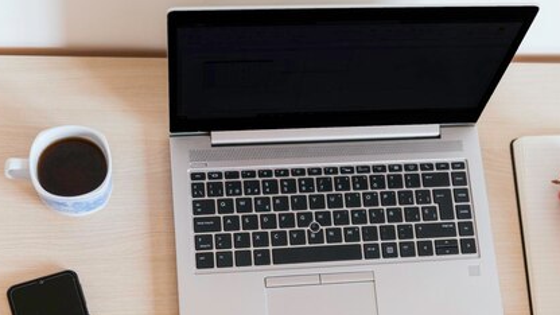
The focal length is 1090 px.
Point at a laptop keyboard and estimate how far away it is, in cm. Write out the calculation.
Location: (330, 214)
Edge pixels: (193, 220), (470, 209)
Size in pixels = √((470 - 193)² + (220 - 209)²) = 277 px
True size ≈ 27.6 cm
Distance from the camera = focal length × true size / size in pixels = 1090 × 27.6 / 277 = 108.6 cm
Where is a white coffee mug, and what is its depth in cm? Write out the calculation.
Location: (49, 197)
Edge pixels: (30, 151), (109, 197)
Size in pixels = √((109 - 30)² + (197 - 151)²) = 91 px
True size ≈ 8.7 cm
Distance from the camera = focal length × true size / size in pixels = 1090 × 8.7 / 91 = 104.2 cm
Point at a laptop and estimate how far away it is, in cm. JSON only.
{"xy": [334, 177], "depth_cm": 109.1}
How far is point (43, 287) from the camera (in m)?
1.044
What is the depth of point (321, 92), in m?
1.047
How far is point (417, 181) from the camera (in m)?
1.101
